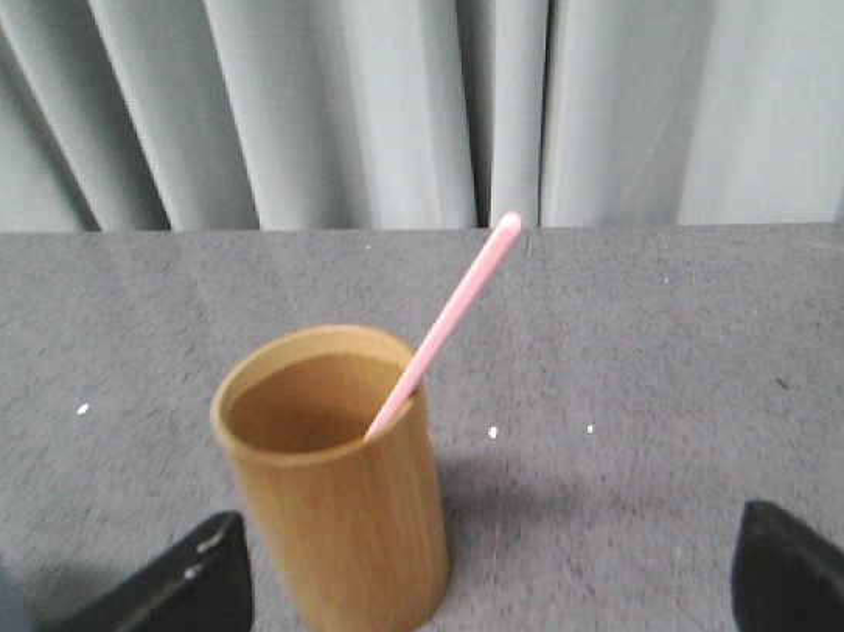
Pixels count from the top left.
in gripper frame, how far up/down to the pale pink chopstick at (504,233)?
up 2.3 cm

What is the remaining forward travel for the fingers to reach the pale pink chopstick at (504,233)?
~13.8 cm

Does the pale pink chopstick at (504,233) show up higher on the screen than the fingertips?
yes

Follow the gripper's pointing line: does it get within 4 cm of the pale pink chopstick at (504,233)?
yes

